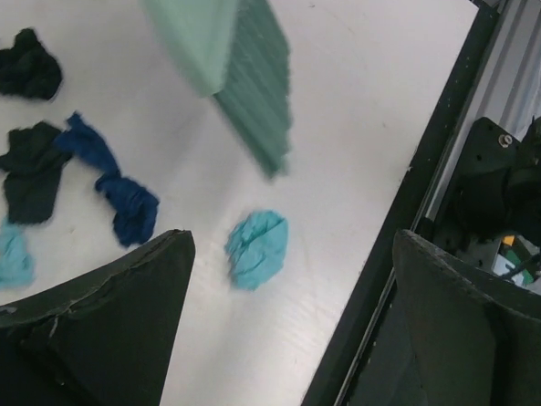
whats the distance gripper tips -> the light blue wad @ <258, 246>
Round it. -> approx. 16 centimetres
